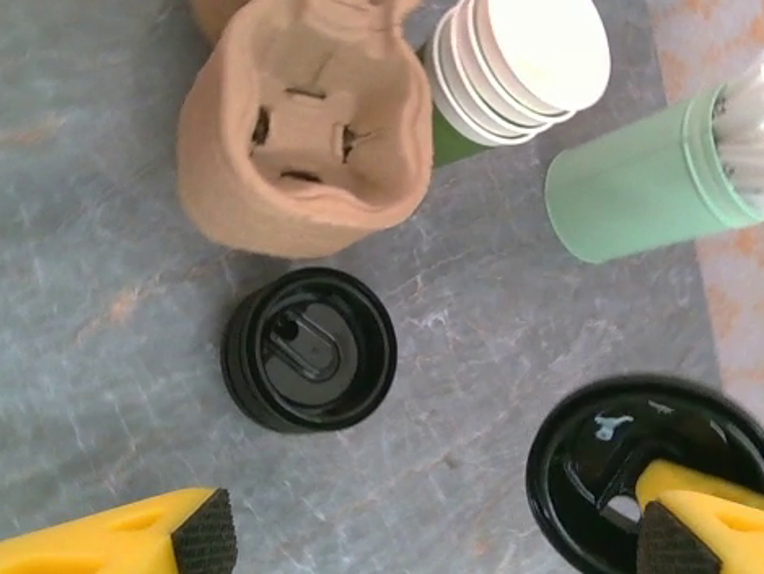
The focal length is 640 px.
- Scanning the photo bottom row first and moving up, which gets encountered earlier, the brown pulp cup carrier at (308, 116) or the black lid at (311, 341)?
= the black lid
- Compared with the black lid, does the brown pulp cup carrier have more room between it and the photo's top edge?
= no
